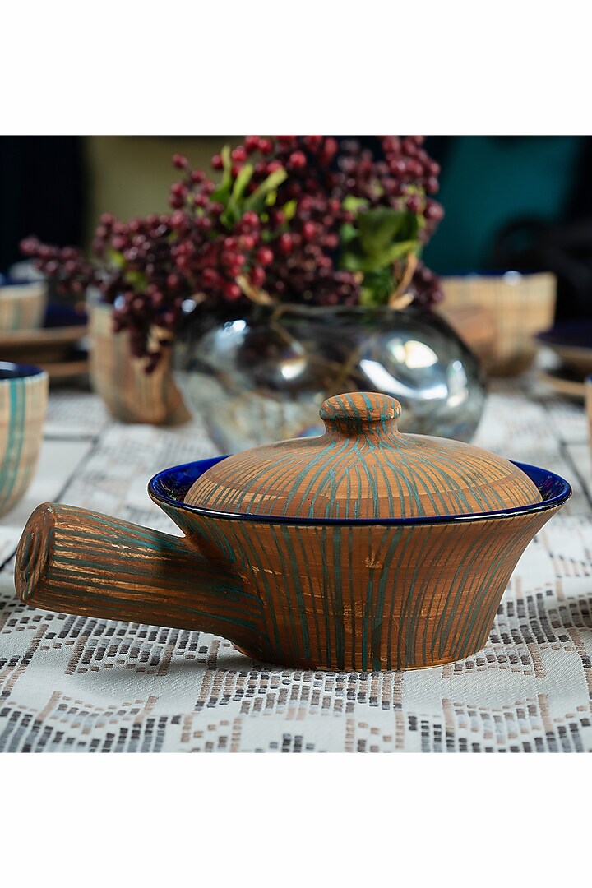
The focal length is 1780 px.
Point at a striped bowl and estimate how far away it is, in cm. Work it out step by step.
Pixel: (358, 578)
Edge pixels: (205, 589), (506, 578)
Span in pixels = √((506 − 205)² + (589 − 578)²) = 301 px
True span ≈ 13.4 cm
Distance = focal length × true span / span in pixels = 1780 × 13.4 / 301 = 79.2 cm
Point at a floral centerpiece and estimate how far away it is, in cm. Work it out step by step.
Pixel: (270, 250)
Edge pixels: (60, 285), (440, 210)
Span in pixels = √((440 − 60)² + (285 − 210)²) = 387 px
True span ≈ 25.8 cm
Distance = focal length × true span / span in pixels = 1780 × 25.8 / 387 = 118.7 cm
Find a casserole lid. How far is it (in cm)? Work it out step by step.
Pixel: (363, 472)
Edge pixels: (190, 487), (523, 472)
Span in pixels = √((523 − 190)² + (487 − 472)²) = 333 px
True span ≈ 14.8 cm
Distance = focal length × true span / span in pixels = 1780 × 14.8 / 333 = 79.1 cm
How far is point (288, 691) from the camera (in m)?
0.78
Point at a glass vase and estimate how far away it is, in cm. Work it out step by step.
Pixel: (323, 364)
Edge pixels: (177, 369), (480, 369)
Span in pixels = 480 − 177 = 303 px
True span ≈ 19.5 cm
Distance = focal length × true span / span in pixels = 1780 × 19.5 / 303 = 114.6 cm
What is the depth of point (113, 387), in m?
1.36
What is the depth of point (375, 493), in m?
0.77
